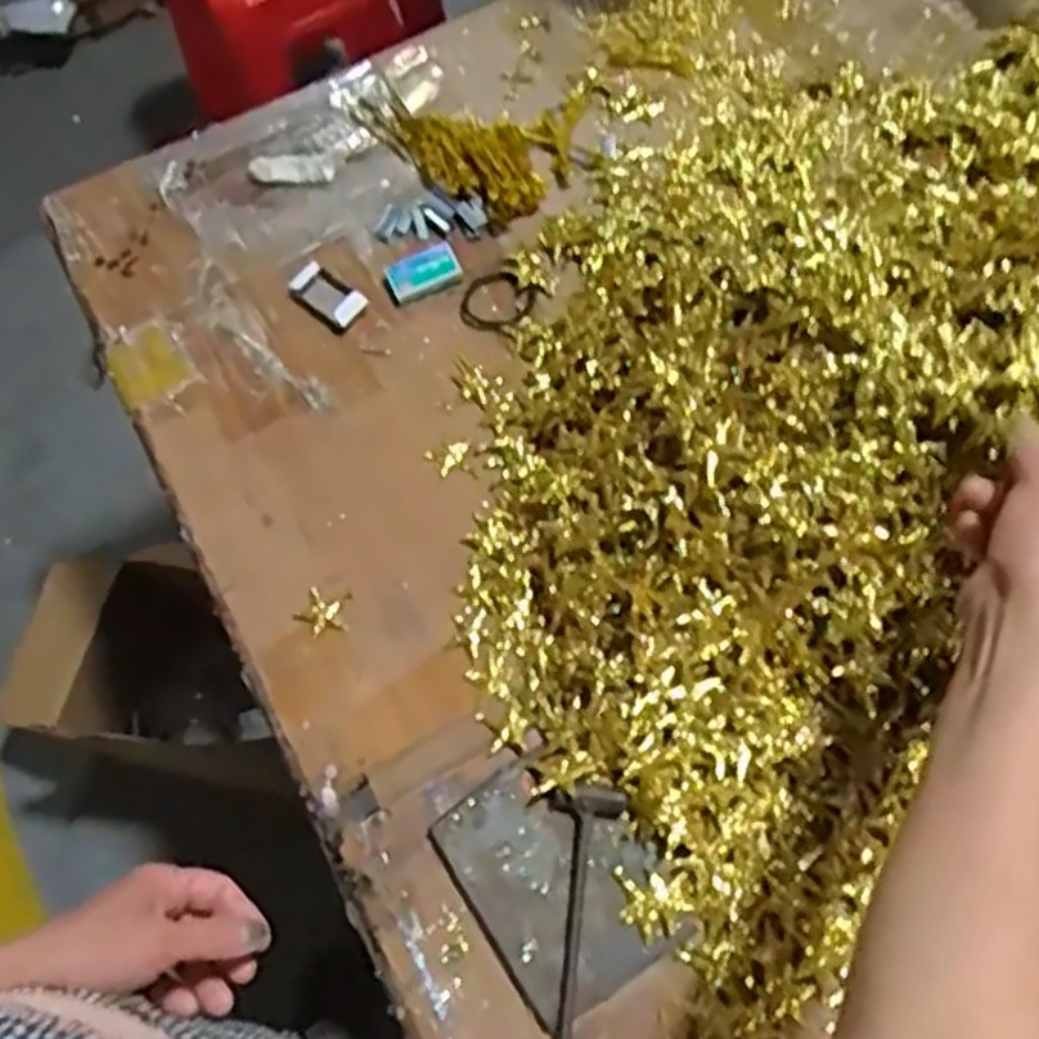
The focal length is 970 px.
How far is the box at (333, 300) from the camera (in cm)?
71.6
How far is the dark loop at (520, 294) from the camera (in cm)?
70.8
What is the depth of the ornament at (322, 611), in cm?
62.7
